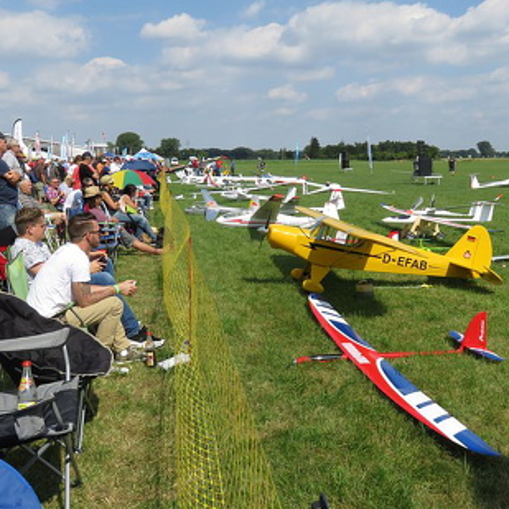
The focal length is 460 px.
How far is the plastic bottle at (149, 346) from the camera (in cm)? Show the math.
Edge pixels: (149, 330), (149, 367)
Real size ≈ 37.1 cm
Size in the image = 367 − 330 = 37 px
Depth = focal length × real size / size in the image = 460 × 37.1 / 37 = 461.2 cm
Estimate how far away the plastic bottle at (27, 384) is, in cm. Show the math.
Edge pixels: (26, 360), (27, 407)
Real size ≈ 31.2 cm
Size in the image = √((27 − 26)² + (407 − 360)²) = 47 px
Depth = focal length × real size / size in the image = 460 × 31.2 / 47 = 305.4 cm
